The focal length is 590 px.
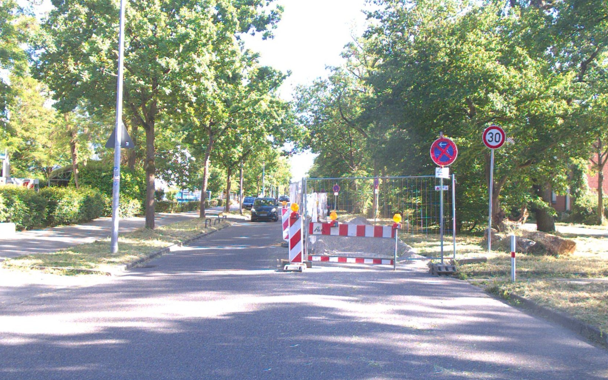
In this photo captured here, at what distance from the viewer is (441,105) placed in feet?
71.6

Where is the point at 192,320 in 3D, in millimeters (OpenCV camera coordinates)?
(-1438, 1610, 7577)

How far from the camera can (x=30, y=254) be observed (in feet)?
49.3

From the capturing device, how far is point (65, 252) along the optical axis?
15.3m

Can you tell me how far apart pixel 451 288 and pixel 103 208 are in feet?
91.9

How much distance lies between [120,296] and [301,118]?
142ft

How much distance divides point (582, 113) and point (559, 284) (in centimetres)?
1256

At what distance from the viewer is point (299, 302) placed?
8.89m

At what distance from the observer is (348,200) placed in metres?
61.8

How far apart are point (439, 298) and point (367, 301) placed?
1352 millimetres

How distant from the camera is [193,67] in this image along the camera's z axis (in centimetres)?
1981

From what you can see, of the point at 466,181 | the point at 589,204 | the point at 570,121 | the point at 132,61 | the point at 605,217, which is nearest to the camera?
the point at 570,121

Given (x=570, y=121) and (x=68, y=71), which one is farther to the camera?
(x=68, y=71)

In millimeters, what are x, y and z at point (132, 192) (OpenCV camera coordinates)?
(-11046, 153, 37799)

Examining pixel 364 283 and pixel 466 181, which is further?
pixel 466 181

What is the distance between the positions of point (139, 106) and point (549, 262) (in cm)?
1791

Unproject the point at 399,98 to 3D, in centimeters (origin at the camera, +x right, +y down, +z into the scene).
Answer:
(347, -318, 2152)

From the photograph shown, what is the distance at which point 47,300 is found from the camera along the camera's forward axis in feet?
31.3

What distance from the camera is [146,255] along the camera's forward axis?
52.1 feet

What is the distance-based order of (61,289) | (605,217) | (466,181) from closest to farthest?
(61,289) < (466,181) < (605,217)

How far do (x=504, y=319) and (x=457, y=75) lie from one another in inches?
531

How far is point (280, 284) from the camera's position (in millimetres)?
10827

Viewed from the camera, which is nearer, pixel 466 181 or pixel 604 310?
pixel 604 310
